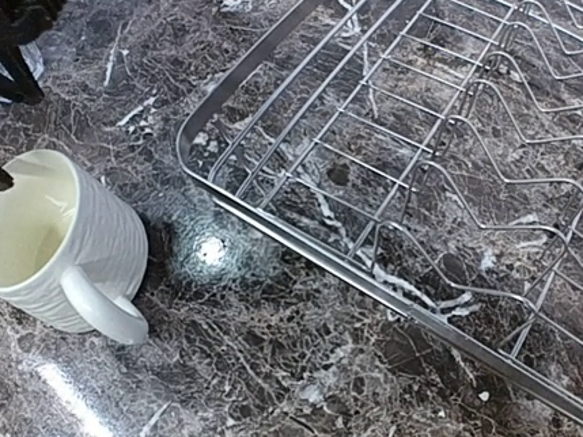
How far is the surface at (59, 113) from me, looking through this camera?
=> Its depth is about 38.7 cm.
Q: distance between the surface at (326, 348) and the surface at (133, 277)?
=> Roughly 13.1 cm.
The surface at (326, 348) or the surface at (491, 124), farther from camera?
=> The surface at (491, 124) is the farther one.
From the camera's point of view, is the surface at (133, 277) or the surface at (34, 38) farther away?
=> The surface at (133, 277) is more distant.
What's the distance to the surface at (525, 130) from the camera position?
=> 31.3 cm from the camera.
